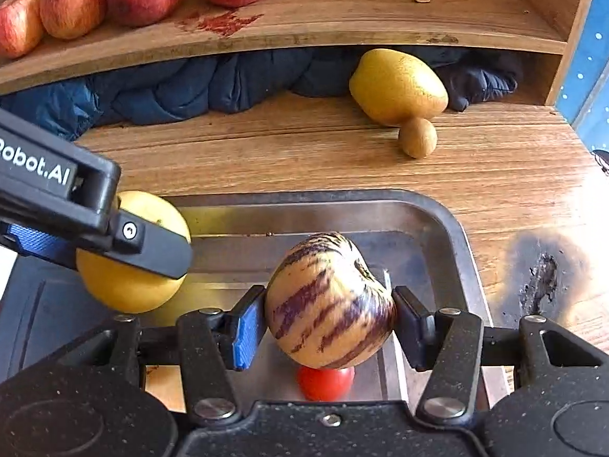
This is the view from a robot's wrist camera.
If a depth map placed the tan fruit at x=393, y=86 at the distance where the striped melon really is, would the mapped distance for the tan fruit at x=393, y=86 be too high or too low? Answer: too low
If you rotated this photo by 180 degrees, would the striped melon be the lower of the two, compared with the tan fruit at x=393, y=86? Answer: no
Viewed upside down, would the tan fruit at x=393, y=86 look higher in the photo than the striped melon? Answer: no
